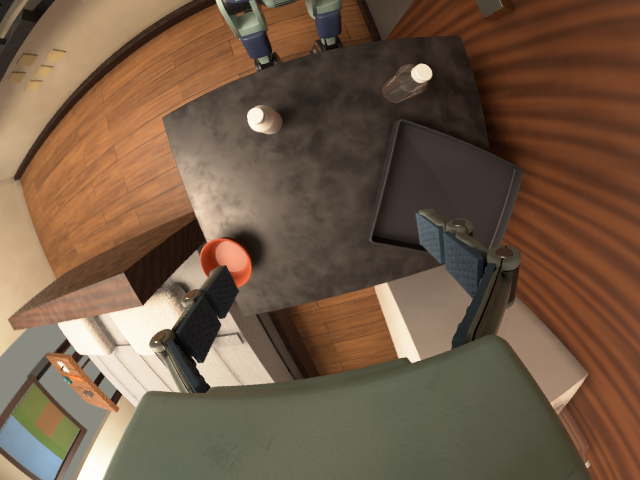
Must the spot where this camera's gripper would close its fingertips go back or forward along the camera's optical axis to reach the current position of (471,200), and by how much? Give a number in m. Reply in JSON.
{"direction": "forward", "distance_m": 0.259}

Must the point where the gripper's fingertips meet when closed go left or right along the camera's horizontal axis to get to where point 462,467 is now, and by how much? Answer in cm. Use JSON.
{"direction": "right", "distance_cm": 1.9}

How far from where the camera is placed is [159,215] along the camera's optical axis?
151.1 cm

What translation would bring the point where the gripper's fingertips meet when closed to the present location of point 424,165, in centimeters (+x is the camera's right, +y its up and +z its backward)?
(18.7, 14.4, -23.6)

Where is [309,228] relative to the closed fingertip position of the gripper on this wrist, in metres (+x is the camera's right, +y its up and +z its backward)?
(-0.020, 0.031, -0.282)

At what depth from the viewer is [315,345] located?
1.940m

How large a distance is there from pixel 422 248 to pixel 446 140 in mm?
211

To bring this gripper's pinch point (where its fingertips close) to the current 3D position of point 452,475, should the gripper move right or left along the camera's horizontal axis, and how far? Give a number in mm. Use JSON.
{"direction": "right", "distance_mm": 17}

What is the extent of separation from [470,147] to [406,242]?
22.6cm

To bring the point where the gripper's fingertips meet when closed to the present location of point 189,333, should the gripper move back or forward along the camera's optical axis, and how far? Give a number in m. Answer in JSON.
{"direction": "back", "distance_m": 0.058}

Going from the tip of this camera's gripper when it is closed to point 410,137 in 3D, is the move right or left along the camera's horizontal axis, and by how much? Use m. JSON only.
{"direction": "right", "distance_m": 0.157}

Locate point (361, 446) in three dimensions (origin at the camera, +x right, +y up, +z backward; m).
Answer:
(0.006, -0.032, -0.029)

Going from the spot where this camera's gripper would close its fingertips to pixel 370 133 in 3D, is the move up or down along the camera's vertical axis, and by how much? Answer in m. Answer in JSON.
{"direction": "up", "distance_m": 0.192}

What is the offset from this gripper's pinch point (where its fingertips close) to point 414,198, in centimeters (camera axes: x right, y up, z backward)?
(17.3, 8.6, -25.9)

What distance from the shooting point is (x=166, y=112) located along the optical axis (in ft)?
4.107

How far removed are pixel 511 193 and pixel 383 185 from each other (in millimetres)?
303

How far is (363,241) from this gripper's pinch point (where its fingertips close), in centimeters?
30.4

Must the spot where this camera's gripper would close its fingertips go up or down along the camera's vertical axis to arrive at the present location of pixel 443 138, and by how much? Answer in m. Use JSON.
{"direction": "up", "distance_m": 0.194}

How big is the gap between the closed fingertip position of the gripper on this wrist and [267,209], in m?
0.292

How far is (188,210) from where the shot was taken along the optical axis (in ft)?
4.935
